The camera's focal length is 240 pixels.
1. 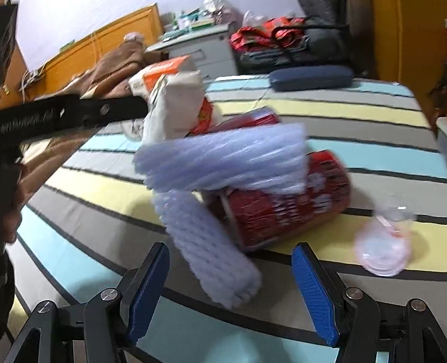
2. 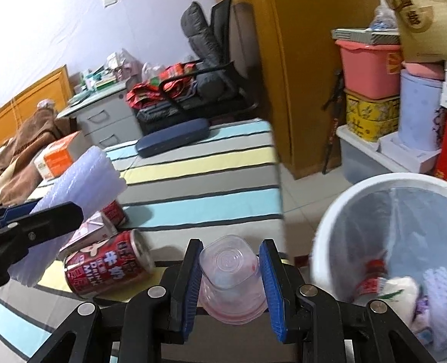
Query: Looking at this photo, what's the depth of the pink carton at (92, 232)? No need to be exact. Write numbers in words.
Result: two hundred fifteen millimetres
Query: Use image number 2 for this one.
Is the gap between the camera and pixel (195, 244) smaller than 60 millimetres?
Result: no
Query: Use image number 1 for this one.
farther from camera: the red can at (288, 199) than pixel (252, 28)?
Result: no
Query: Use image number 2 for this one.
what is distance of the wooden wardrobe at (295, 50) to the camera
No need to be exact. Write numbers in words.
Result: seven hundred twenty millimetres
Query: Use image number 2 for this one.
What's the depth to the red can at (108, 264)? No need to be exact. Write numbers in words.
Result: one hundred eighty-three millimetres
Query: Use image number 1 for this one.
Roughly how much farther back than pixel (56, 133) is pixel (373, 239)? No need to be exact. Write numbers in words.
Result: forty-six millimetres
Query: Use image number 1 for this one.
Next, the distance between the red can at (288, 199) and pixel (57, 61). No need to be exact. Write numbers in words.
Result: two thousand seventy-nine millimetres
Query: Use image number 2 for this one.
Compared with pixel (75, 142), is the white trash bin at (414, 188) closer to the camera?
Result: yes
